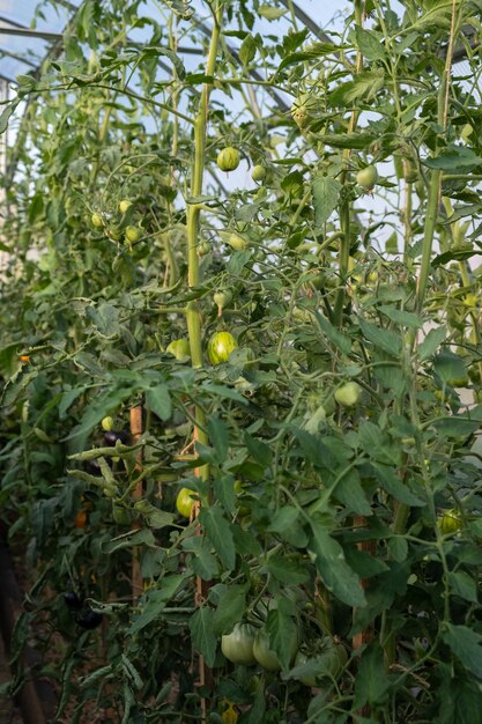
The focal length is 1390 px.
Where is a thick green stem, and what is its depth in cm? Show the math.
Pixel: (428, 236)
Opposite edges: (419, 311), (437, 169)
Apparent span = √((437 − 419)² + (311 − 169)²) = 143 px
True span ≈ 20.7 cm
Depth = focal length × true span / apparent span = 1390 × 20.7 / 143 = 201.2 cm
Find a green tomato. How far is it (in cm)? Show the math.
Pixel: (321, 664)
Opposite edges: (297, 677), (346, 651)
Apparent span = √((346 − 297)² + (677 − 651)²) = 55 px
True span ≈ 7.7 cm
Depth = focal length × true span / apparent span = 1390 × 7.7 / 55 = 194.6 cm
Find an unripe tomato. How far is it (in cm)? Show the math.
Pixel: (239, 644)
Opposite edges: (238, 663), (241, 623)
Apparent span = √((241 − 238)² + (663 − 623)²) = 40 px
True span ≈ 5.8 cm
Depth = focal length × true span / apparent span = 1390 × 5.8 / 40 = 201.6 cm
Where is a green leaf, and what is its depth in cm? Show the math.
Pixel: (335, 567)
Opposite edges: (310, 522), (356, 605)
Apparent span = √((356 − 310)² + (605 − 522)²) = 95 px
True span ≈ 11.5 cm
Depth = focal length × true span / apparent span = 1390 × 11.5 / 95 = 168.3 cm
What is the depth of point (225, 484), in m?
1.75
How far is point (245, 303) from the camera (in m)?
2.44
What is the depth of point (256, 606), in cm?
216.4
